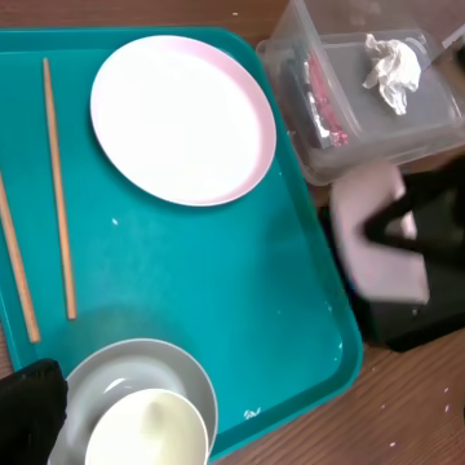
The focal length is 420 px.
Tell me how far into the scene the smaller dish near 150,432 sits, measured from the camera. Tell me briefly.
Depth: 26.7 cm.
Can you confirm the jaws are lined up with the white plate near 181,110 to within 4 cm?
no
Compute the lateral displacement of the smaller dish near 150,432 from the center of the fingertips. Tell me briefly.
7.4 cm left, roughly.
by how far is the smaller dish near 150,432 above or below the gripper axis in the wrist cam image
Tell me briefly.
16.0 cm down.
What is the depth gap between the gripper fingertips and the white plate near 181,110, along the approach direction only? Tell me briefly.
37.1 cm more.
